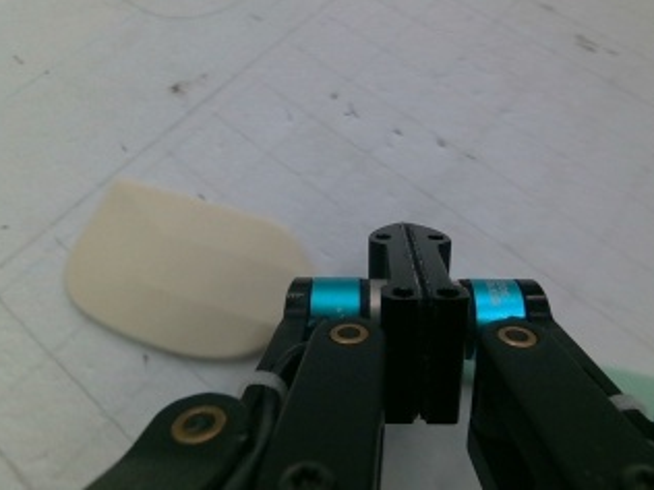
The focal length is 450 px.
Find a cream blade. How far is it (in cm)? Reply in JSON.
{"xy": [172, 278], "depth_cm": 12.2}
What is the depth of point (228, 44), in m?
0.16
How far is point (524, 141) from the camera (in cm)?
14.5
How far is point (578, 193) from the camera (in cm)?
13.8
